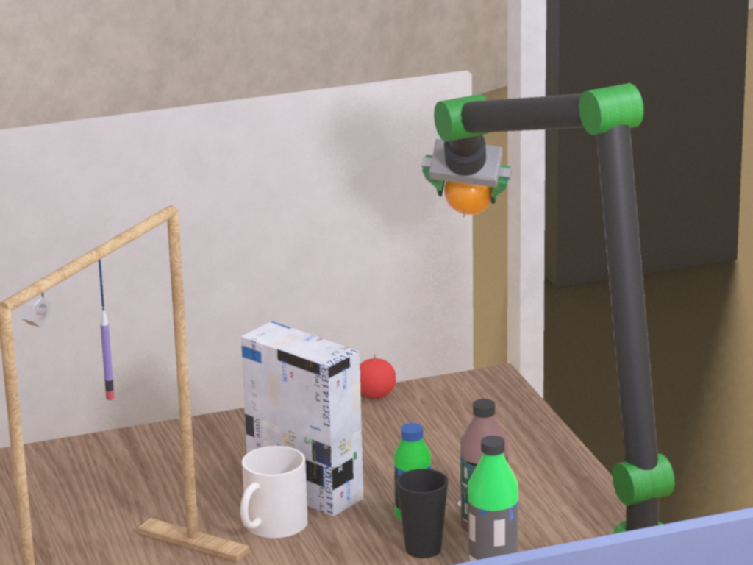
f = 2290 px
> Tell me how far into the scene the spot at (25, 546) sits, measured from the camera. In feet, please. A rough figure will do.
9 feet
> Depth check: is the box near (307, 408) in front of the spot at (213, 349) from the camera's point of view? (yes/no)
yes
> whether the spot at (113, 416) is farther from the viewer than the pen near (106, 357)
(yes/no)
yes
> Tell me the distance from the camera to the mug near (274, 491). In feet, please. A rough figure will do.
10 feet
